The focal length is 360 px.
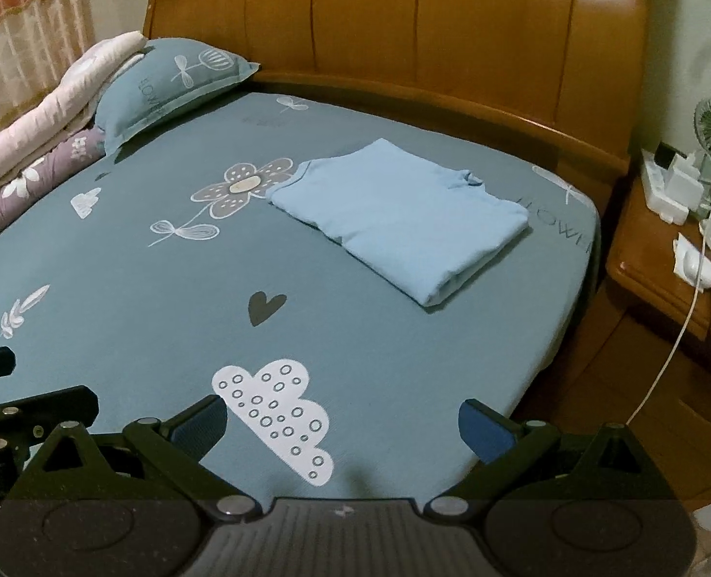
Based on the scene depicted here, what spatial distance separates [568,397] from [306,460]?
0.462 meters

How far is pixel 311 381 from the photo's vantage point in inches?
11.08

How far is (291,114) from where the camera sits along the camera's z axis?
0.696 m

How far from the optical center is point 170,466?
62 millimetres

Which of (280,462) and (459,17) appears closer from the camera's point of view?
(280,462)

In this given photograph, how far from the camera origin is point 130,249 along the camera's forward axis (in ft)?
1.398

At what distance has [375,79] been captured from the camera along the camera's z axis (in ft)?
2.037

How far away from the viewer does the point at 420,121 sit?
0.605 meters

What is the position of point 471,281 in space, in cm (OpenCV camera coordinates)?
(11.4, -0.8, 34.3)

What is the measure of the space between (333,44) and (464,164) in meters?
0.404

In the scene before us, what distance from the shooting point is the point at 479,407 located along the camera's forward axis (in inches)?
4.79

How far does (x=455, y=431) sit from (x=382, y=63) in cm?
63.2

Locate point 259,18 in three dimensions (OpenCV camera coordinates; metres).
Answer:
(-0.231, -0.689, 0.703)

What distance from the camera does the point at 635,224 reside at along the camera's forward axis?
1.194 feet

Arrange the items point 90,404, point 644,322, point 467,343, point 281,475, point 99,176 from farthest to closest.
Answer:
point 99,176 → point 644,322 → point 467,343 → point 281,475 → point 90,404

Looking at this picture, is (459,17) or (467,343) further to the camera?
(459,17)

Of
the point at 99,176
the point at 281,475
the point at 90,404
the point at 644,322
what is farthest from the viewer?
the point at 99,176

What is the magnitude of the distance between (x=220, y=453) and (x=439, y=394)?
0.574 feet

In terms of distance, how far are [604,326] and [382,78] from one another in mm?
567

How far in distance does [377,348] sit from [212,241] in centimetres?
25.0

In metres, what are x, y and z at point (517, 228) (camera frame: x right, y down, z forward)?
(0.173, -0.066, 0.357)

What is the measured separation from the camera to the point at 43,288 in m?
0.392

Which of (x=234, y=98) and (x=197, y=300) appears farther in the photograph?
(x=234, y=98)
